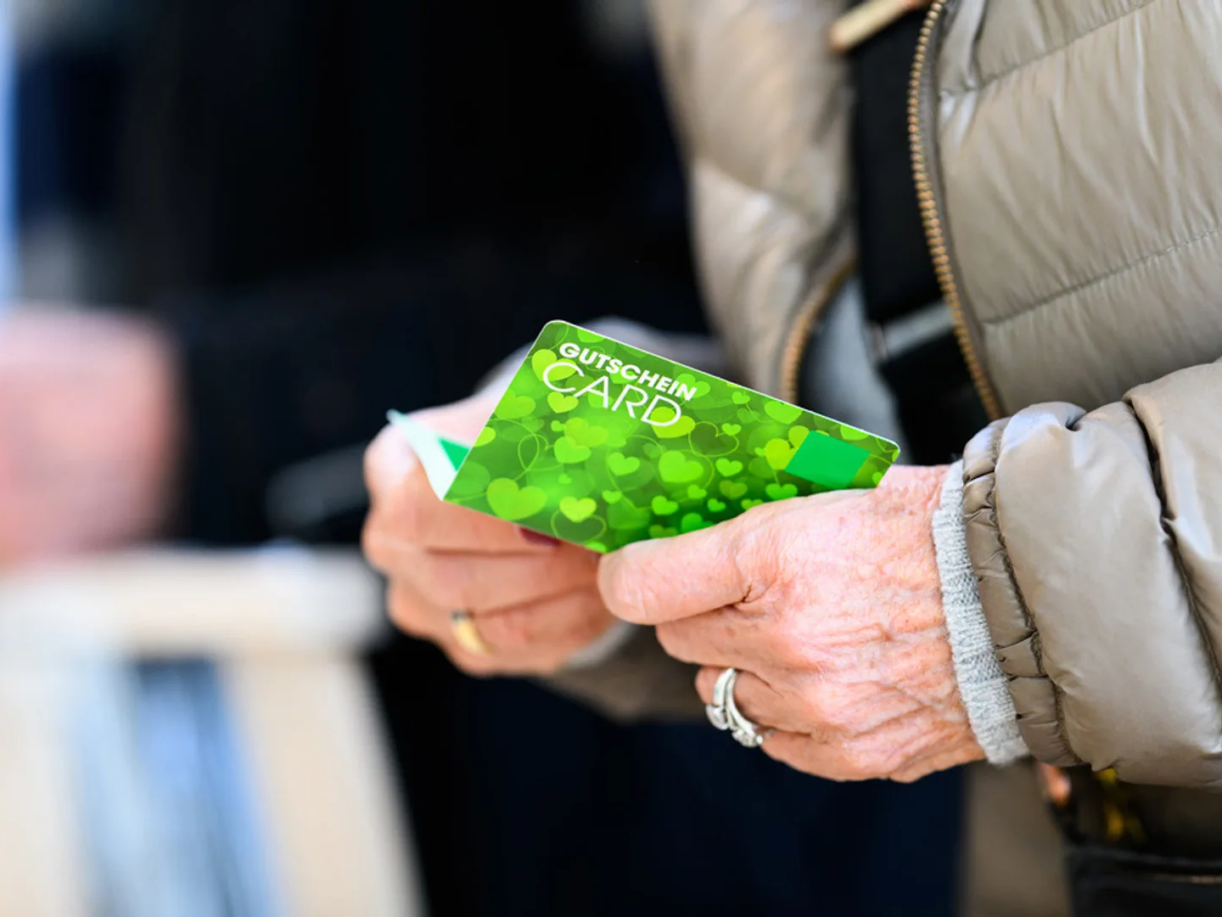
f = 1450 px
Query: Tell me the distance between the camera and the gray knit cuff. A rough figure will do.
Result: Measured from the camera, the gray knit cuff is 326mm away.
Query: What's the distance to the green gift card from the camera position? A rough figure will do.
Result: The green gift card is at a depth of 332mm.
